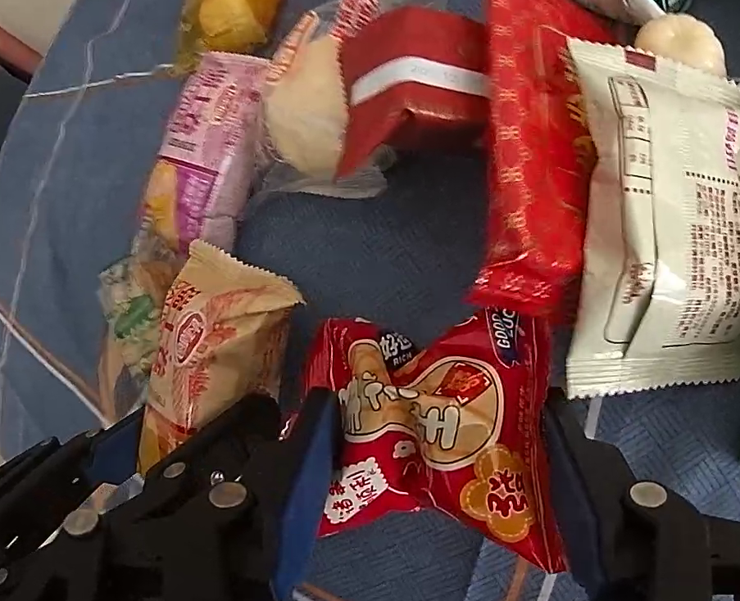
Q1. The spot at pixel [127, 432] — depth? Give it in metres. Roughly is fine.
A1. 0.16

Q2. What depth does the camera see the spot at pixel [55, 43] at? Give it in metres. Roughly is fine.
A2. 0.46

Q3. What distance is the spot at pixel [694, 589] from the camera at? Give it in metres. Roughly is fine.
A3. 0.05

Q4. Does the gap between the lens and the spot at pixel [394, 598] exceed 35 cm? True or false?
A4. false

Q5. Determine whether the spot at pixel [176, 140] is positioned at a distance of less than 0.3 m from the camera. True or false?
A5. true

